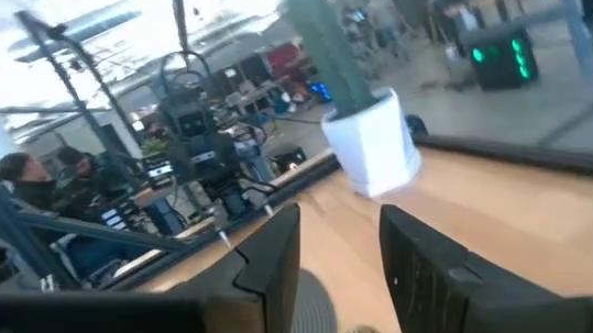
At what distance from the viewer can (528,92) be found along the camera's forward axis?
2.981m

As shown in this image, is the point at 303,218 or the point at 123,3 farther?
the point at 123,3

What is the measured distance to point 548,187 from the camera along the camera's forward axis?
1.299 feet

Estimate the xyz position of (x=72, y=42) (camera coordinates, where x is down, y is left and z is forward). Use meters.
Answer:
(-1.184, 2.133, 3.462)

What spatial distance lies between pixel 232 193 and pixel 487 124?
2650mm

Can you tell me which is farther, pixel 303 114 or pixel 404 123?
pixel 303 114

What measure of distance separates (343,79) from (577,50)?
10.787ft

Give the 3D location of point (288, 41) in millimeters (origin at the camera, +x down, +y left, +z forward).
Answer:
(-1442, 84, 4122)

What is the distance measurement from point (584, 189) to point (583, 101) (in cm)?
270.6

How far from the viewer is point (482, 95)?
3.441 metres

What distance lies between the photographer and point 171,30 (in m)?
3.723

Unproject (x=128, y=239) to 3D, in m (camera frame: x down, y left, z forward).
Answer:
(0.147, 0.341, 0.737)

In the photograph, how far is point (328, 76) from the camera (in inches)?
23.00

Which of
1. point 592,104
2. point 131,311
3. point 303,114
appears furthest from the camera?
point 303,114

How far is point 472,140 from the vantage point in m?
0.562

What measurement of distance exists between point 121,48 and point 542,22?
12.773 ft

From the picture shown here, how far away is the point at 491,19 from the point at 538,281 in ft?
11.578

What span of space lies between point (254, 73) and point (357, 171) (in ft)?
12.197

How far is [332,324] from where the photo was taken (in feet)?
1.195

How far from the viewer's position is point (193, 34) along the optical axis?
3917 mm

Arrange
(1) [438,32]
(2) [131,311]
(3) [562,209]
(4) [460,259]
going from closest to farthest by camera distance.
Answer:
1. (2) [131,311]
2. (4) [460,259]
3. (3) [562,209]
4. (1) [438,32]

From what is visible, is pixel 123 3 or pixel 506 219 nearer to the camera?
pixel 506 219

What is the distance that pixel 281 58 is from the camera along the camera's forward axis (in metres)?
4.140
